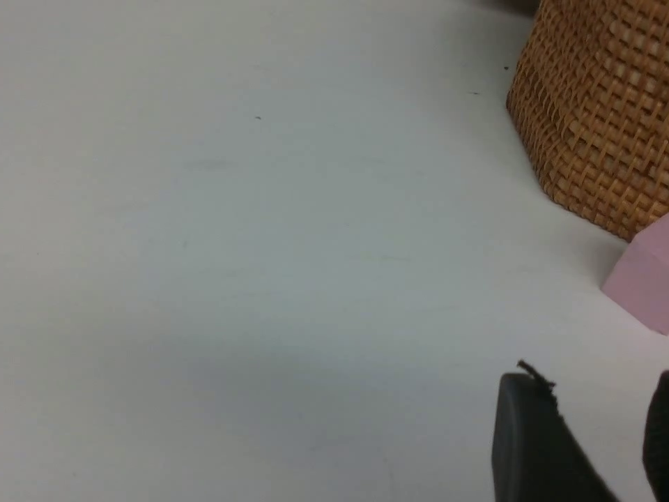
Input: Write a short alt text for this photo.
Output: A mostly bare, pale surface with a few items along the right side and a dark gripper at the lower right.
Input: Is the spot at pixel <441, 40> set back farther from the camera than the spot at pixel <455, 259>?
Output: Yes
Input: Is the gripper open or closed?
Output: The gripper looks open, with a gap between its two dark fingers.
Input: What's the spatial distance between the basket at <663, 118> and the spot at pixel <648, 171>? Report lengths in centimetres. Just the number.
Output: 2.7
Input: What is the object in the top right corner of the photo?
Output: A brown woven basket
